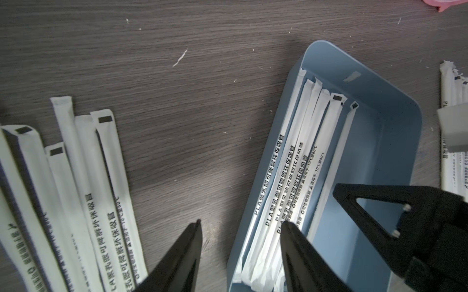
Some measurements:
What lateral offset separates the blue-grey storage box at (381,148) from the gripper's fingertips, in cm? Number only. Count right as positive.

20.4

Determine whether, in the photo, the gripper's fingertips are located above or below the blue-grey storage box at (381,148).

below

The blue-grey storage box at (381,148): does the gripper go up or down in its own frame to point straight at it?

down

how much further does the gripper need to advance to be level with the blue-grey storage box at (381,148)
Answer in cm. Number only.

14.0

